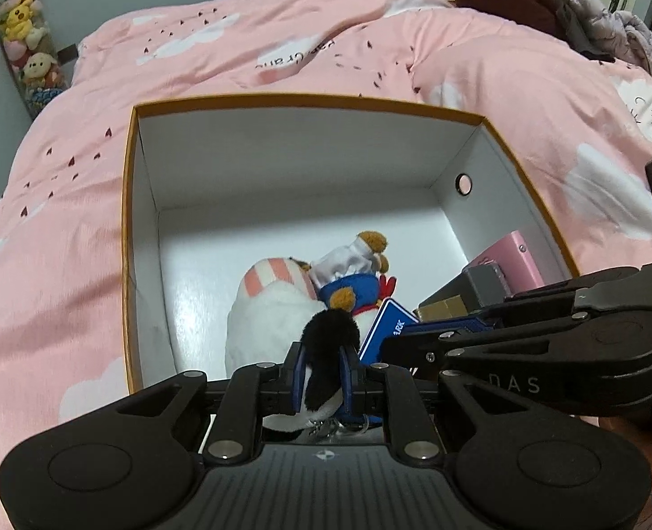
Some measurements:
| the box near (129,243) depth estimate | 5.1in |
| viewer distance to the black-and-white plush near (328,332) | 5.4in |
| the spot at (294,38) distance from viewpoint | 19.3in |
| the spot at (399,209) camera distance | 13.2in |
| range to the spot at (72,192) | 9.0in |
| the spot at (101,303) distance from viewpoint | 7.7in |
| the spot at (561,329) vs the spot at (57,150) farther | the spot at (57,150) |
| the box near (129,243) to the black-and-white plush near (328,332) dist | 3.8in |
